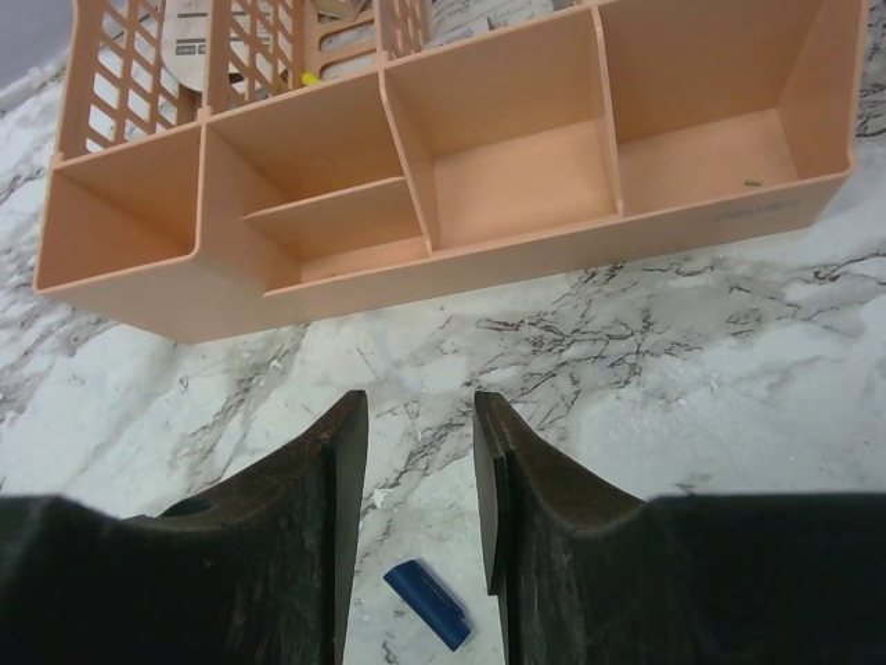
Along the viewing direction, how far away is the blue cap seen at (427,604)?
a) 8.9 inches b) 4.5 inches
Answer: a
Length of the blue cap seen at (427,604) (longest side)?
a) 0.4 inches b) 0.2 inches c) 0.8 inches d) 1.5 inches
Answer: d
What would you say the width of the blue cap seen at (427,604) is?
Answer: 0.5 inches
